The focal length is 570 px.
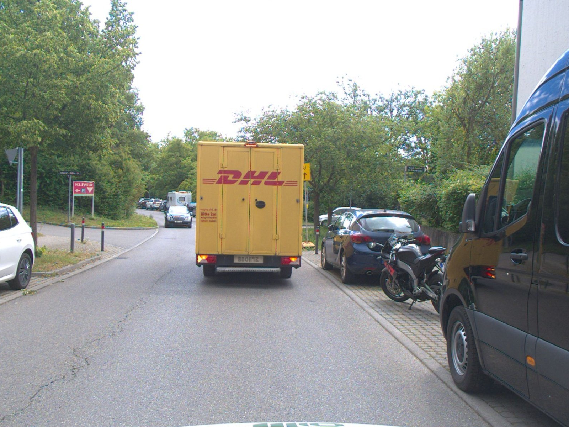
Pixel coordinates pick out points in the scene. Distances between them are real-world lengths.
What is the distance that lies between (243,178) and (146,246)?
11.8 metres

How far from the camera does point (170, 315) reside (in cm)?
811

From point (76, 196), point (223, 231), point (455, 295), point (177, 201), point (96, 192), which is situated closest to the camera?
point (455, 295)

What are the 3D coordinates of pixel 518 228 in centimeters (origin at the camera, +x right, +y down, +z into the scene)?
(166, 11, 414)

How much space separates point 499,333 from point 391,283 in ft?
17.7

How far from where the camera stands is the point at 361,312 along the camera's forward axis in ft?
28.3

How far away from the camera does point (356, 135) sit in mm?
23912

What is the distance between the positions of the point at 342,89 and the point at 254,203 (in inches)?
1697

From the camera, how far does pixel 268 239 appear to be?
11.0 m

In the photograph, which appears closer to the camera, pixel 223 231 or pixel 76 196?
pixel 223 231

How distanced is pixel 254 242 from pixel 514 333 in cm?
720

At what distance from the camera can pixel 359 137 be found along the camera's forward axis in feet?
80.6

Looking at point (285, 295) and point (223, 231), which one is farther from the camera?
point (223, 231)

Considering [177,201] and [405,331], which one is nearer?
[405,331]

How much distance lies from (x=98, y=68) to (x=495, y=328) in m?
10.9

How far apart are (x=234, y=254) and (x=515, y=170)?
284 inches

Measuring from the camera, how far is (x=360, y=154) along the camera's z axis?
23.8m

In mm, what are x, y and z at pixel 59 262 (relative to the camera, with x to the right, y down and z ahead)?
(-5315, 1105, 13426)

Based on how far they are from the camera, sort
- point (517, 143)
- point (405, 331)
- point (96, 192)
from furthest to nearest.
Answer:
point (96, 192) > point (405, 331) > point (517, 143)

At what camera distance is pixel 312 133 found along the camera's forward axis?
76.5 feet

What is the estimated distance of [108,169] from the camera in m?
34.7

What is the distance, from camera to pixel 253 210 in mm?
10866

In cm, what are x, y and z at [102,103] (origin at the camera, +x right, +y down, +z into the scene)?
(-434, -249, 1355)
